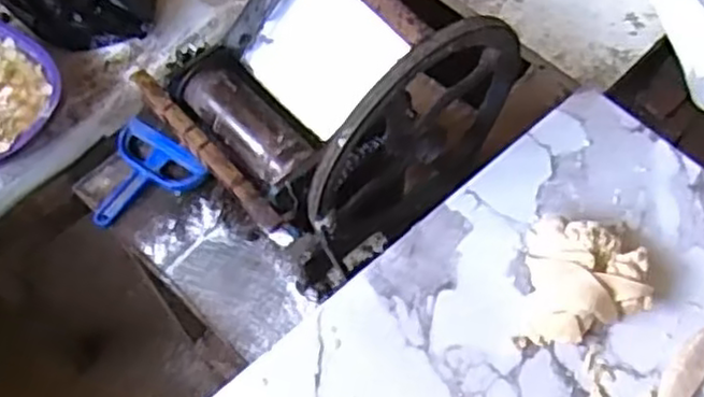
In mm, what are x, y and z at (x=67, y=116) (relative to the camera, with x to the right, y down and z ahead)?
(-398, -112, 1074)

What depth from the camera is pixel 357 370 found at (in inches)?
24.36

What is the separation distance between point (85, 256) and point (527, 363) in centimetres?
115.3

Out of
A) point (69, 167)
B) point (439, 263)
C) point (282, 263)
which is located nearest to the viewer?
point (439, 263)

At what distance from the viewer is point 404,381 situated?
24.13 inches

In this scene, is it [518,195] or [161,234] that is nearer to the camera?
[518,195]

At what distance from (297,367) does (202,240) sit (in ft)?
1.175

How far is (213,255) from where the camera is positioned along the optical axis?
0.931 meters

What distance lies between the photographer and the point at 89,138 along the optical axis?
106.9cm

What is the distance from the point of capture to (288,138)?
72.6 cm

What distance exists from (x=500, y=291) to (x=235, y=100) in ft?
1.025

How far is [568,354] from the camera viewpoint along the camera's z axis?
617mm

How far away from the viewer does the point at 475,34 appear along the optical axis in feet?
2.164

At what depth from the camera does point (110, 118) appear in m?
1.080

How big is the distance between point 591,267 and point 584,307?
33mm

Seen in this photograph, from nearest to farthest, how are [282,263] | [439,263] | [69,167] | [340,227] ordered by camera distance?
[439,263] < [340,227] < [282,263] < [69,167]

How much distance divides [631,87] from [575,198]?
0.581 metres

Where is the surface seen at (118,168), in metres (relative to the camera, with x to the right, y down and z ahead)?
(-0.302, -0.037, 0.990)

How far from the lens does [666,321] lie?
63.0 centimetres

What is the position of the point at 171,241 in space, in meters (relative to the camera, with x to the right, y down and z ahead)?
(-0.223, 0.054, 0.938)

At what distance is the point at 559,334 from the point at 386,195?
0.226 meters

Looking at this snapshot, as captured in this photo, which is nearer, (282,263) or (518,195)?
(518,195)

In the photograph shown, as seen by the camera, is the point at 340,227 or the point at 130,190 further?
the point at 130,190
